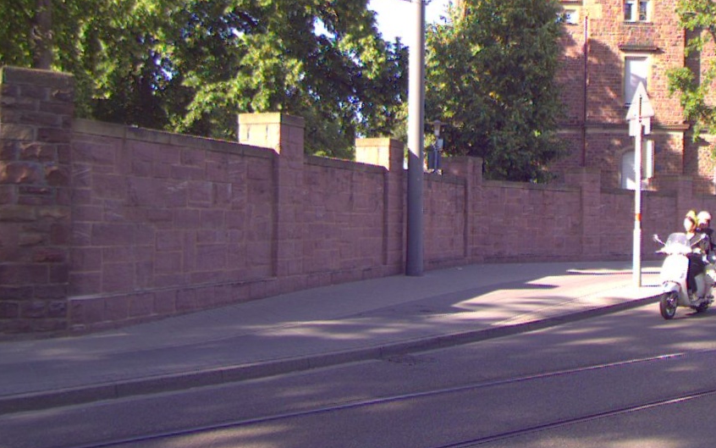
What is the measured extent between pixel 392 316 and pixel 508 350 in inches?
81.5

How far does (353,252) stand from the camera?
15693 millimetres

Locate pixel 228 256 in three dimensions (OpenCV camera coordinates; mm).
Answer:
(-1836, 439, 12079)

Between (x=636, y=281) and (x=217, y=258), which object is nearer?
(x=217, y=258)

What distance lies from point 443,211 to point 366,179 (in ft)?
14.1

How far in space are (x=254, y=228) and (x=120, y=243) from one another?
9.33 feet

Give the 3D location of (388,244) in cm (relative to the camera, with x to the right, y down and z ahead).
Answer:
(64, 39, 1682)

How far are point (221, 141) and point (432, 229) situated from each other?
8.38 meters

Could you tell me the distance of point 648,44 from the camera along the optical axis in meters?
42.3

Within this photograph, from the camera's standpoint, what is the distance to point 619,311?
12569mm

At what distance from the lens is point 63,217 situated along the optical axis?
9.38 m

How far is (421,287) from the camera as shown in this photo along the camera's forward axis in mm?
13963

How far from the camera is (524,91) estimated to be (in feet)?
83.9

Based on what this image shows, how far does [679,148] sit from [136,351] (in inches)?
1573

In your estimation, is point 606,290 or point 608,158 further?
point 608,158

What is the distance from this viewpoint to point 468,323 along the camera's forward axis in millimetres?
10488

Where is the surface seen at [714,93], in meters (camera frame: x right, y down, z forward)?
(18.98, -6.66, 42.95)

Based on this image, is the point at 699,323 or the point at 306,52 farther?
the point at 306,52

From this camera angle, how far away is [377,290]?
13.3 meters

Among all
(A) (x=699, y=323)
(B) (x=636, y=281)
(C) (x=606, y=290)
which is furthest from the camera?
(B) (x=636, y=281)

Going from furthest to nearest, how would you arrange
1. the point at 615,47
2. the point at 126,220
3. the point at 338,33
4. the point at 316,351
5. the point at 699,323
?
the point at 615,47, the point at 338,33, the point at 699,323, the point at 126,220, the point at 316,351

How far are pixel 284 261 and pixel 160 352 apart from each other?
5.12 metres

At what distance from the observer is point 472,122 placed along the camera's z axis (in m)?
25.6
